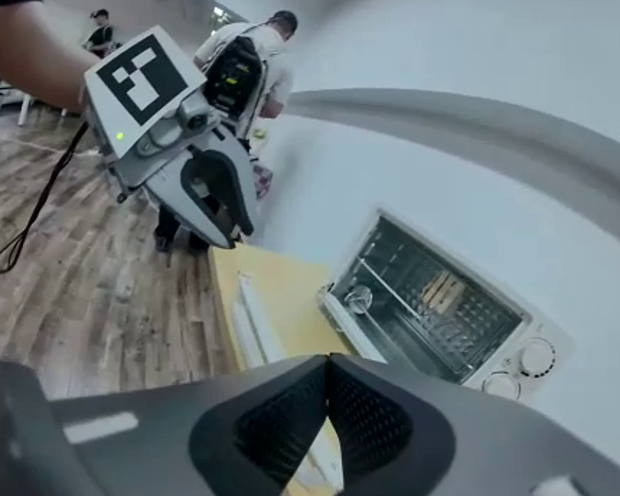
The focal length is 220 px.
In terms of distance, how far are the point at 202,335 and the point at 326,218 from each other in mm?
926

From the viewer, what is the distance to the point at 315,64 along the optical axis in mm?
1669

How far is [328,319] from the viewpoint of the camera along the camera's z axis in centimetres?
46.8

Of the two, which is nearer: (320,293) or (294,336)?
(294,336)

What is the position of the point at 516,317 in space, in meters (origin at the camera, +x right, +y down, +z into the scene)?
(0.285, 0.097, 0.218)

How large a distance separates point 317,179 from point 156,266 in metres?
1.206

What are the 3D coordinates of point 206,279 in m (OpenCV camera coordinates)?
(-0.730, 0.215, 1.473)

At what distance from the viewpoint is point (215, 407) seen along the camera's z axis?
0.052 metres

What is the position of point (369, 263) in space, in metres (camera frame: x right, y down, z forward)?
(0.144, 0.036, 0.510)

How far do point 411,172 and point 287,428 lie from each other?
0.970 m

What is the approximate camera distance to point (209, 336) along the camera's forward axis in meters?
1.086

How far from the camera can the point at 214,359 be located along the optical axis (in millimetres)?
981

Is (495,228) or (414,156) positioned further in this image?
(414,156)

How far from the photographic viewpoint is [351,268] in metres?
0.489

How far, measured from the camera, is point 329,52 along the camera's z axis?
1526mm

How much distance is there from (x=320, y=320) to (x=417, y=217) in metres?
0.575

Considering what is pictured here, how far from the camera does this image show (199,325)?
3.660 feet

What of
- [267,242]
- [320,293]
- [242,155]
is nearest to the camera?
[242,155]

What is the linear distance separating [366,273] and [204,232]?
41.6 cm

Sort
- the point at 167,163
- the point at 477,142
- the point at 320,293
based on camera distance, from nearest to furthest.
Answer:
the point at 167,163 < the point at 320,293 < the point at 477,142

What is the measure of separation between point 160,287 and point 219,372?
2.072 feet

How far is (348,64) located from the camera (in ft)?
3.973

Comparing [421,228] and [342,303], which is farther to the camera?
[342,303]
